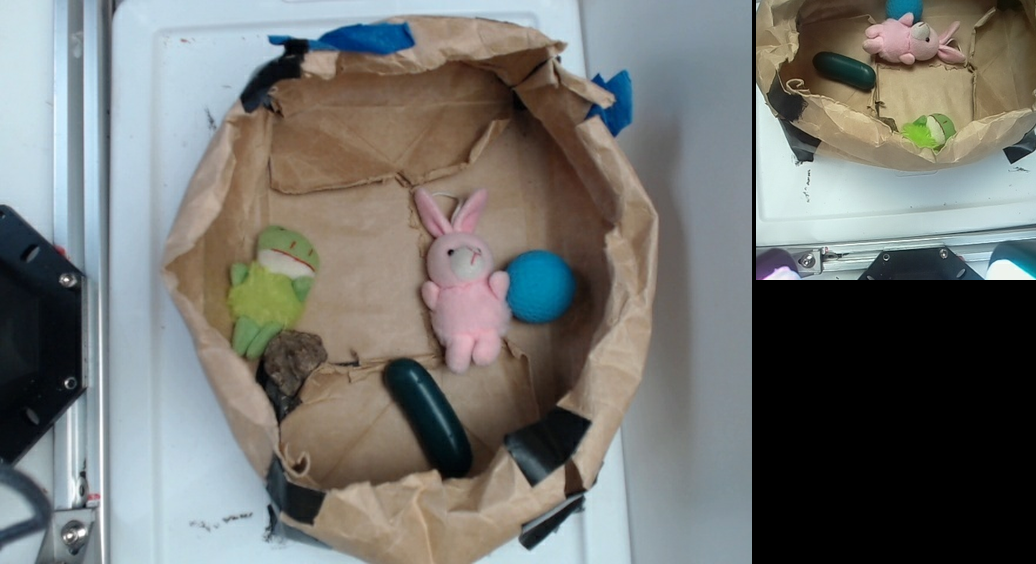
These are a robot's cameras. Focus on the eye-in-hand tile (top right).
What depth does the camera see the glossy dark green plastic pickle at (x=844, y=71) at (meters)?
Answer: 0.268 m
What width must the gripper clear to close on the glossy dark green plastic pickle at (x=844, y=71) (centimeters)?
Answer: 2.8 cm
